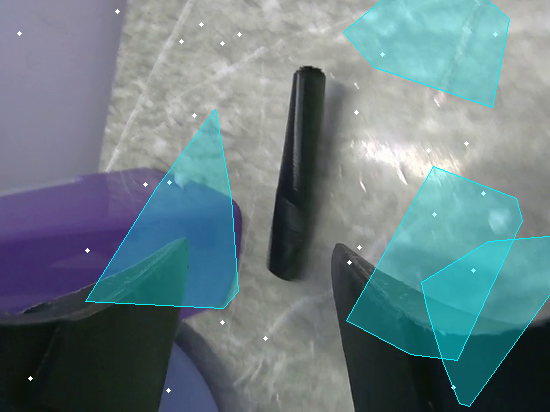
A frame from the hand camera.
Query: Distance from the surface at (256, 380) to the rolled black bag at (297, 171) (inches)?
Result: 6.2
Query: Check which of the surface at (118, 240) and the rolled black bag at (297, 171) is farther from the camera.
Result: rolled black bag at (297, 171)
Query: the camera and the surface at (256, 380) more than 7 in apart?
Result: yes
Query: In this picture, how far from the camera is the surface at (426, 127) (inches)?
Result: 7.1
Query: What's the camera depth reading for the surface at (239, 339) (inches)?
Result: 9.9
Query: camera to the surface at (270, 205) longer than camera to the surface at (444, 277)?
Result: yes
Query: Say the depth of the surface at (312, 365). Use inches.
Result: 8.7
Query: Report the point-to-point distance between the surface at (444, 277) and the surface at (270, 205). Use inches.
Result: 4.5
